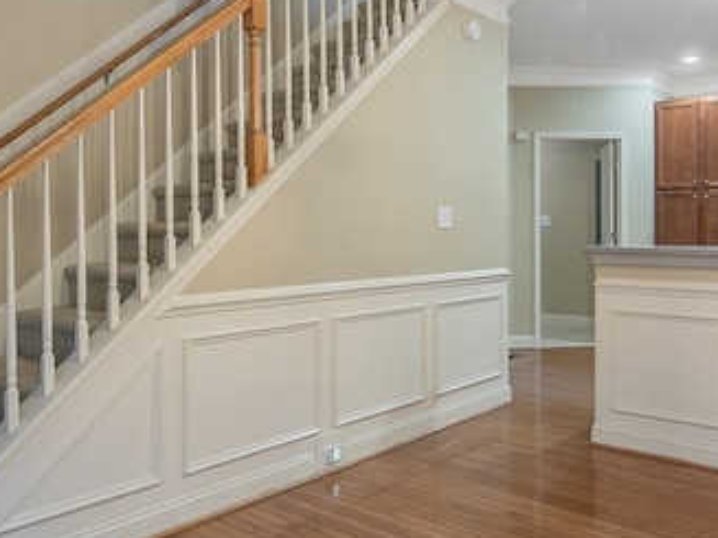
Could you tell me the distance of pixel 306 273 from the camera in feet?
10.8

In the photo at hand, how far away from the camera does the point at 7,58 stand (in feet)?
10.9

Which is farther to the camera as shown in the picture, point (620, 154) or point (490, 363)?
point (620, 154)

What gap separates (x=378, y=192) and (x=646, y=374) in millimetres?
1670

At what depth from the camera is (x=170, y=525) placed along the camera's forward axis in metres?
2.84

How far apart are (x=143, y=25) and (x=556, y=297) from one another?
16.0 feet

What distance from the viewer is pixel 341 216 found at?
3.46m

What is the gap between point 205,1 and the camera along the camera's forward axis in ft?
12.3

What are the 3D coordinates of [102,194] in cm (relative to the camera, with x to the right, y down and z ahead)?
(-127, -38, 360)

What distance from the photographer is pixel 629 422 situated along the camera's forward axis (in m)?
3.51

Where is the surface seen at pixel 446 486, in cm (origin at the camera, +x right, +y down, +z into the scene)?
(41, 99, 317)

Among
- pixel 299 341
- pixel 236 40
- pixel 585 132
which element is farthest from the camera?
pixel 585 132

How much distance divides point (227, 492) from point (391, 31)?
2.56 m

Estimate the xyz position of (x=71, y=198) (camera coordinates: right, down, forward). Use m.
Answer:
(-1.37, -0.34, 3.49)

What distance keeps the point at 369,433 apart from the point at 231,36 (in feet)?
7.63

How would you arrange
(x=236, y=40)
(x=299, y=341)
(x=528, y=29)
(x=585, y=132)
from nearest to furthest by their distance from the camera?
(x=299, y=341)
(x=236, y=40)
(x=528, y=29)
(x=585, y=132)

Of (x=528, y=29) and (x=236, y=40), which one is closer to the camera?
(x=236, y=40)

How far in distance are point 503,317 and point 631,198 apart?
265 cm

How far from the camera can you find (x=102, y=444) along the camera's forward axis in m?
2.62

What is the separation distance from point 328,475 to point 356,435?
0.28m

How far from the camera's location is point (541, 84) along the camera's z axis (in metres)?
6.31

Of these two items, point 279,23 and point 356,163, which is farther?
point 279,23

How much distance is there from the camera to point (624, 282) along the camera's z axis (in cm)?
347
